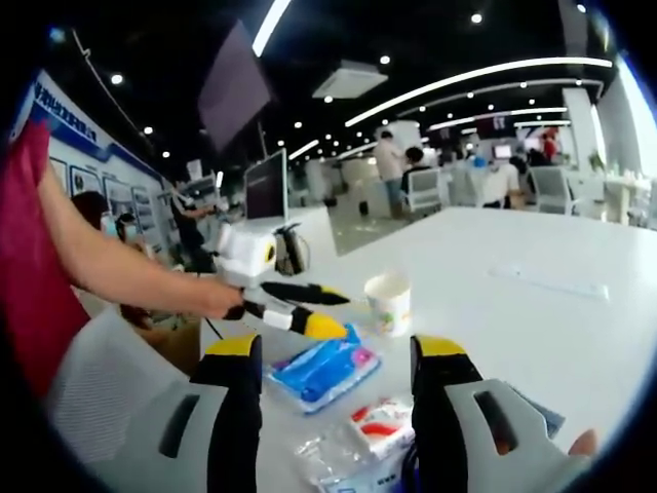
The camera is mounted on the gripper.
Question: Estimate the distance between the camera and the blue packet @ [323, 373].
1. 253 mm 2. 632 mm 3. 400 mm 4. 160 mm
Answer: 1

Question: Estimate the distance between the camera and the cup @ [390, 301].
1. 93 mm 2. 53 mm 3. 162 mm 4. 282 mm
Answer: 4

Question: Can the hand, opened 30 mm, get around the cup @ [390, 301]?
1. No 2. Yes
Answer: 1

